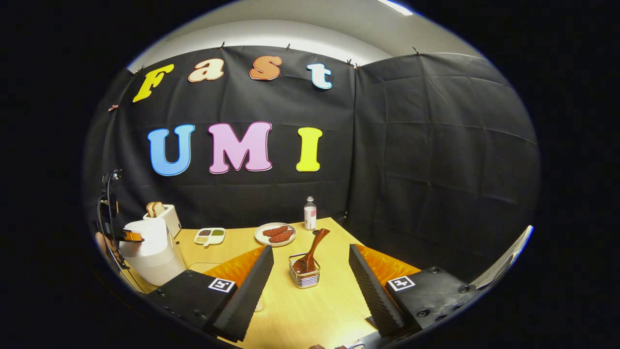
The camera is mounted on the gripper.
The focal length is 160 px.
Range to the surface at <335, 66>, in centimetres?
95.5 cm
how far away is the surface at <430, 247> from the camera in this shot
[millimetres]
601 mm
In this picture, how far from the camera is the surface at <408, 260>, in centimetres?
70.1 cm
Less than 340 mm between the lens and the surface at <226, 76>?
no
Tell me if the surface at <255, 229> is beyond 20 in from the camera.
yes
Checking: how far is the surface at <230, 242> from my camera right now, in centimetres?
59.1 cm
